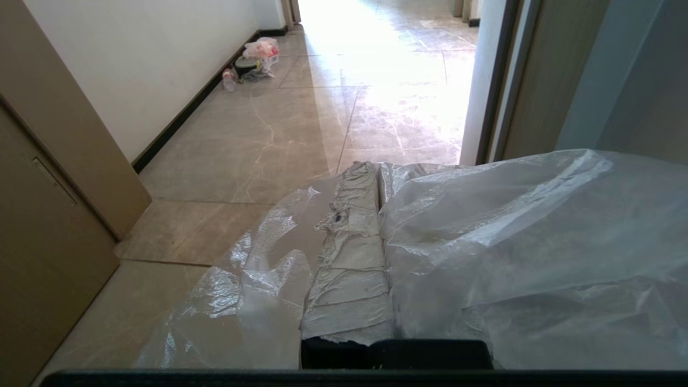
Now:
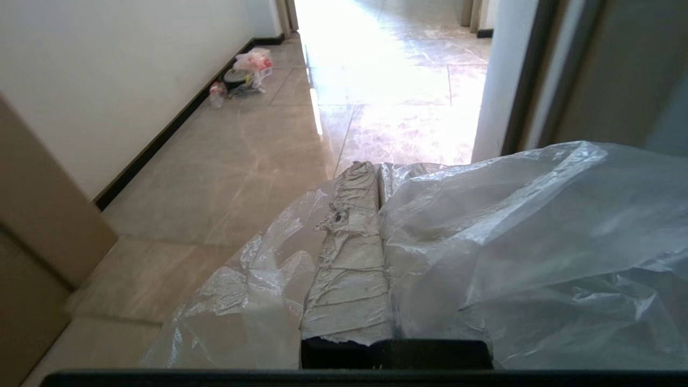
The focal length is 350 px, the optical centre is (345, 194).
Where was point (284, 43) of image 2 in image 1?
[287, 34]
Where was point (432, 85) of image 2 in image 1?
[429, 68]
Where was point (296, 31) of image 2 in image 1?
[299, 23]
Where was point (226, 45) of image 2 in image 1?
[234, 35]
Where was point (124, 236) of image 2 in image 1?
[157, 198]
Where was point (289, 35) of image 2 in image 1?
[292, 27]
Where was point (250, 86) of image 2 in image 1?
[260, 71]
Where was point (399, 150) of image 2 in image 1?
[401, 122]
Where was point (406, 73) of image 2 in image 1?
[404, 58]
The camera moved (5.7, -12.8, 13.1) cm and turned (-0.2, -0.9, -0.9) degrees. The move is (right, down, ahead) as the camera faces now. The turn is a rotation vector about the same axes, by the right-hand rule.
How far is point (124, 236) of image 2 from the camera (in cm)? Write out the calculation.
Match in image 1: (157, 198)
Lens distortion: small
With the camera's turn undone = (157, 198) rotated by (0.2, 0.9, 0.9) degrees = (164, 194)
Disparity in y = 194 - 236 = -42 px
Pixels from centre = 194 - 194 = 0 px
Depth = (focal length * move down - pixels from centre * move ahead) / disparity = (350 * (-12.8) - 0 * 13.1) / (-42) = (-4480 - 0) / (-42) = -4480 / (-42) = 106.7 cm
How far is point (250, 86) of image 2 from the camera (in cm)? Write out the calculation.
Match in image 1: (260, 71)
Lens distortion: small
With the camera's turn undone = (260, 71) rotated by (0.2, 0.9, 0.9) degrees = (268, 69)
Disparity in x = 268 - 250 = 18 px
Pixels from centre = 268 - 345 = -77 px
Depth = (focal length * move right - pixels from centre * move ahead) / disparity = (350 * 5.7 - (-77) * 13.1) / 18 = (1995 - (-1008.7)) / 18 = 3003.7 / 18 = 166.9 cm
